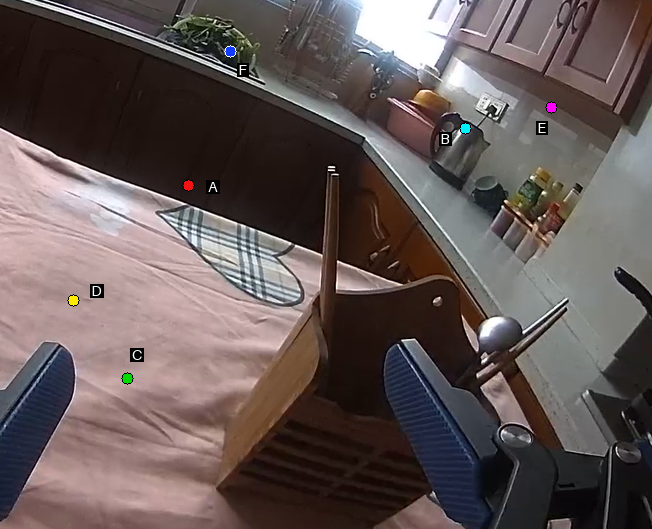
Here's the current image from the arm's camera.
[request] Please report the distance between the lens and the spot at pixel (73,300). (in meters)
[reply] 0.33 m
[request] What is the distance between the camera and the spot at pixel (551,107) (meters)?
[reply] 1.39 m
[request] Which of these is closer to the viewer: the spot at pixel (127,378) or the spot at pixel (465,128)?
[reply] The spot at pixel (127,378)
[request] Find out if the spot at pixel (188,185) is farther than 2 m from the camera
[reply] No
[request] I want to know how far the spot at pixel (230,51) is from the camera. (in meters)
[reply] 1.31 m
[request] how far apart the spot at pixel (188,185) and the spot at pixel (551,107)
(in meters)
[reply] 1.29 m
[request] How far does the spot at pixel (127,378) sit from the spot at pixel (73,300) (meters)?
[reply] 0.09 m
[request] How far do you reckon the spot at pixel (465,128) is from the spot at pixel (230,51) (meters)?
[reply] 0.85 m
